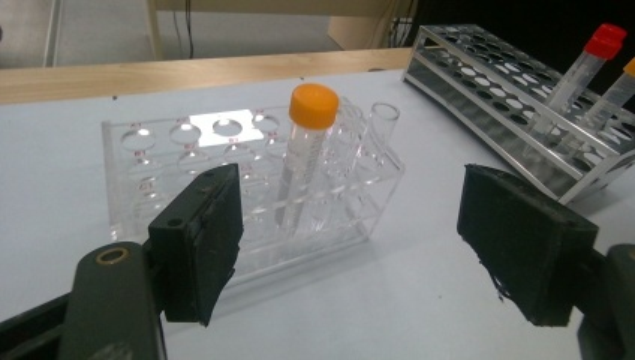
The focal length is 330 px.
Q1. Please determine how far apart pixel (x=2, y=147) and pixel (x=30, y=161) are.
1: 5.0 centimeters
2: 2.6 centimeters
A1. 2

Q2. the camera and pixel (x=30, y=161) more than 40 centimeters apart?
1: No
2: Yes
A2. 1

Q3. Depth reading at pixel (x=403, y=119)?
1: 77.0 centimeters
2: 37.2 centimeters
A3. 2

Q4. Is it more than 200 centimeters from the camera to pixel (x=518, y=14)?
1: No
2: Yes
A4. 1

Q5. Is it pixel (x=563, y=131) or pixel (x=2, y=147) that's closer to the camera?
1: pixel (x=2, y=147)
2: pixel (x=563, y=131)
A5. 1

